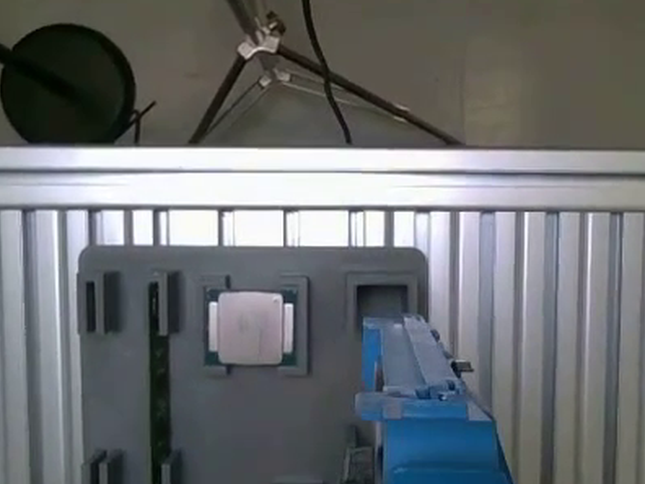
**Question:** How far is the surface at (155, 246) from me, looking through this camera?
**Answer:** about 386 millimeters

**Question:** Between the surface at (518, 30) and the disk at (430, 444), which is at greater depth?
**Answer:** the surface at (518, 30)

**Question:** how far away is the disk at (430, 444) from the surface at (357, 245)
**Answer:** about 282 millimeters

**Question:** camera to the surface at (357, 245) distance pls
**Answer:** about 392 millimeters

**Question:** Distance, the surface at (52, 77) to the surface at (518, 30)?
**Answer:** about 835 millimeters

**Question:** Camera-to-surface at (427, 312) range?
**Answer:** about 388 millimeters

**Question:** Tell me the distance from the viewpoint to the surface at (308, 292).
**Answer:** about 382 millimeters

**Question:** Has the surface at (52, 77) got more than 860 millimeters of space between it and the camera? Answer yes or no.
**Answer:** yes

